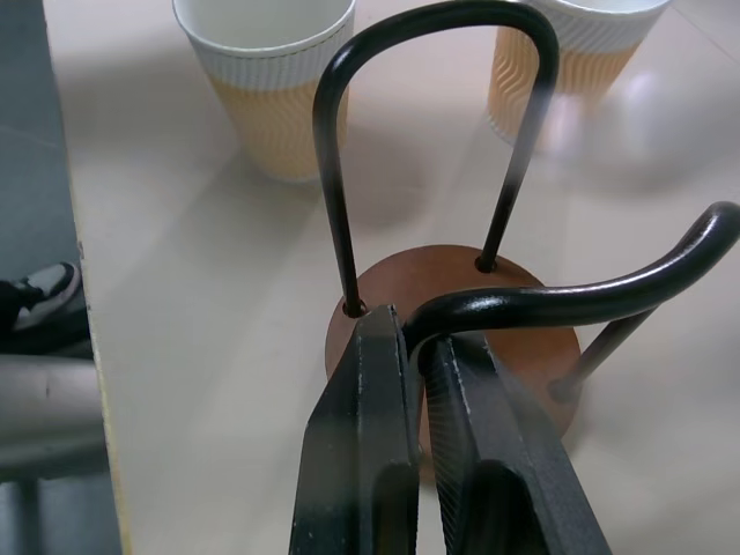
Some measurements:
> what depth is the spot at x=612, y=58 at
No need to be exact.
203 mm
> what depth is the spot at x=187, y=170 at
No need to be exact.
254 mm
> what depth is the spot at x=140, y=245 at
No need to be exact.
232 mm
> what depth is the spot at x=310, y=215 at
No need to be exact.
239 mm
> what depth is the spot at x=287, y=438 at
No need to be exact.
188 mm
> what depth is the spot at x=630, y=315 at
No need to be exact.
70 mm
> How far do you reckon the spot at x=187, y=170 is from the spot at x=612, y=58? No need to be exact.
220 mm
